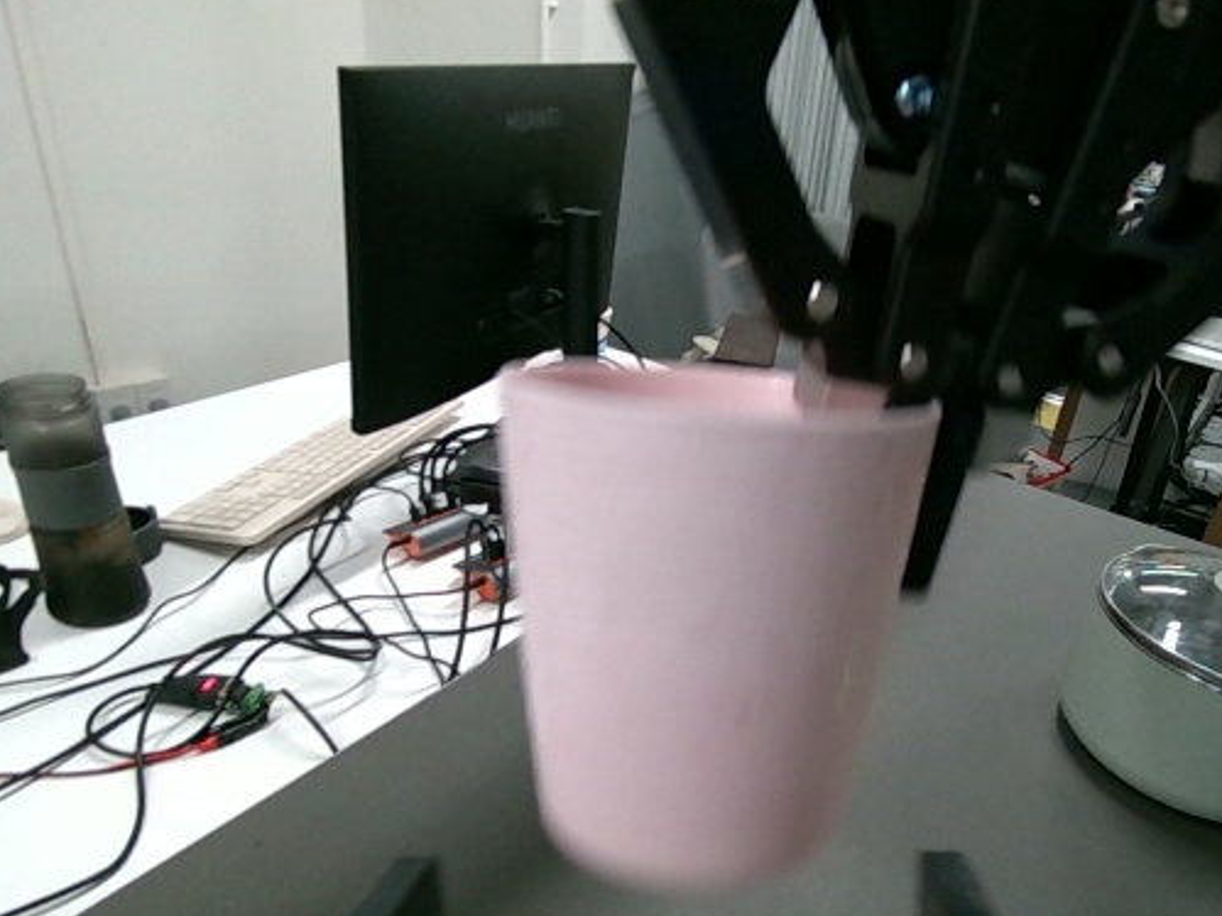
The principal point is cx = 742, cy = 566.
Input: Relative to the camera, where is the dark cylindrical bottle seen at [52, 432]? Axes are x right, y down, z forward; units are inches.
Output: (-21.8, -4.2, 29.7)
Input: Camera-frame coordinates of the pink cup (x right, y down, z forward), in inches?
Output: (-0.2, -0.2, 5.7)
